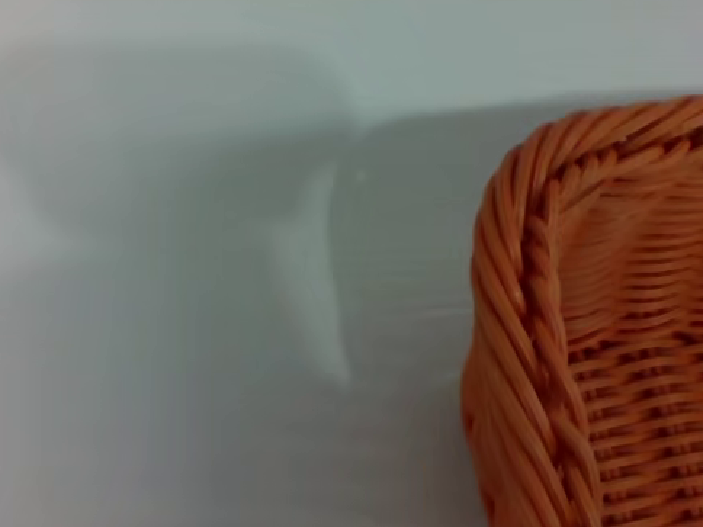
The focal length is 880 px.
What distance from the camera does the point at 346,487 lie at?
0.801 ft

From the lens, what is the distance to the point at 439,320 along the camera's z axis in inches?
10.41

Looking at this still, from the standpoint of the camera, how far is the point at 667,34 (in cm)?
31.8

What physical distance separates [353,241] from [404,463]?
2.63 inches

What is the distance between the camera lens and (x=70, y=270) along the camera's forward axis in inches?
9.66

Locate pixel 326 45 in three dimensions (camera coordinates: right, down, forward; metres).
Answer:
(-0.008, -0.070, 0.285)

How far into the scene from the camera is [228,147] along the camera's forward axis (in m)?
0.267

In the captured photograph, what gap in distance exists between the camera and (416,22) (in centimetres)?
29.5

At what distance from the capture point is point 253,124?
271 mm

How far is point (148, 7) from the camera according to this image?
27.5 centimetres

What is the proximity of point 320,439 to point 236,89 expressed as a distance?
0.362 ft

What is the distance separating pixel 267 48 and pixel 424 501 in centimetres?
14.6

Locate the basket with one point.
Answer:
(638, 346)

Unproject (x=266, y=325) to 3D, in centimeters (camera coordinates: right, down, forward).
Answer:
(-2.4, 1.8, 25.3)

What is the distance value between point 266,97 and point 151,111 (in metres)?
0.036
